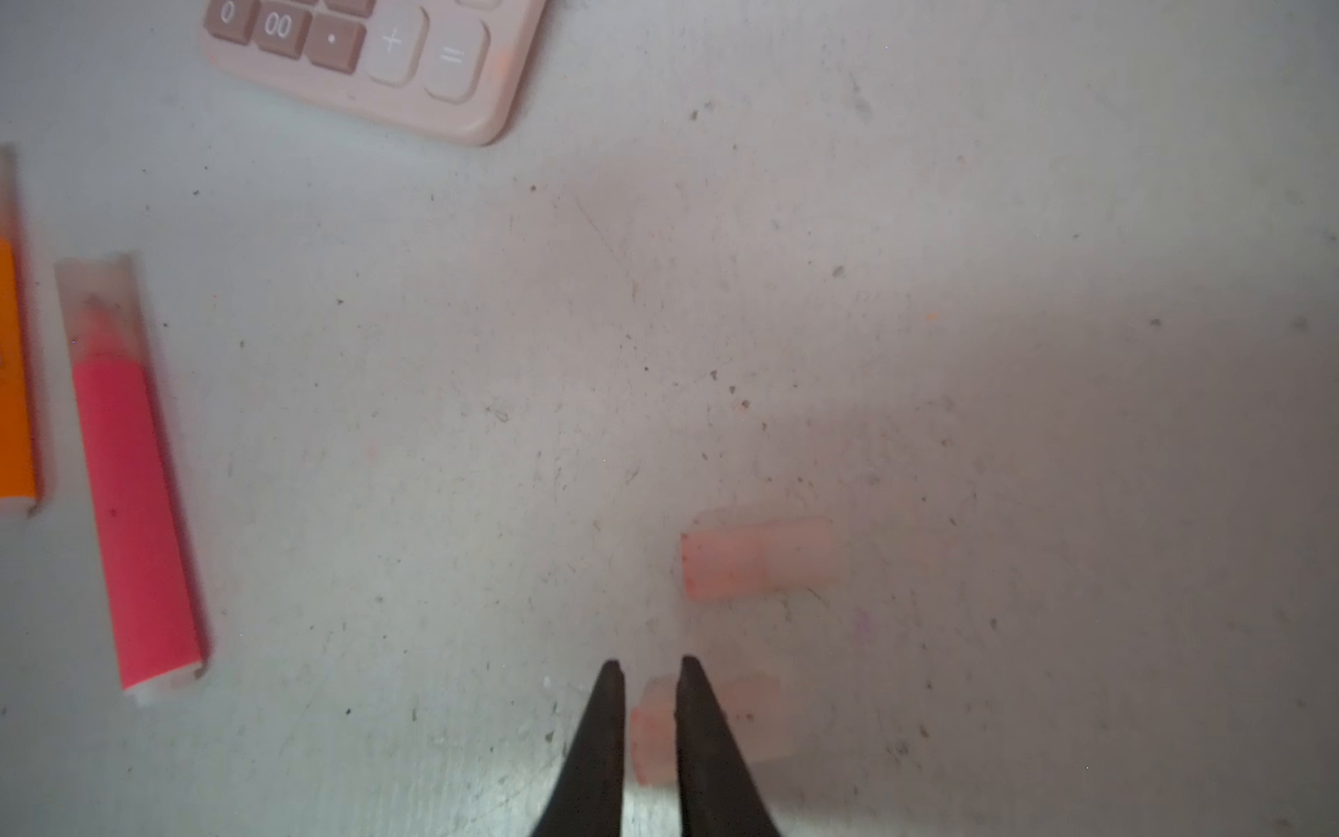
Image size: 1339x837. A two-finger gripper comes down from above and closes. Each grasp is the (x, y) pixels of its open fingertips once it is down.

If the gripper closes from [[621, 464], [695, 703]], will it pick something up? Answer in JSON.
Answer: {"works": false, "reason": "slips"}

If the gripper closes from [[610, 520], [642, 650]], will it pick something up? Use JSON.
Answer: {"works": false, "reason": "misses"}

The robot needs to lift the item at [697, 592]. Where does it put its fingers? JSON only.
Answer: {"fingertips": [[718, 687], [729, 435]]}

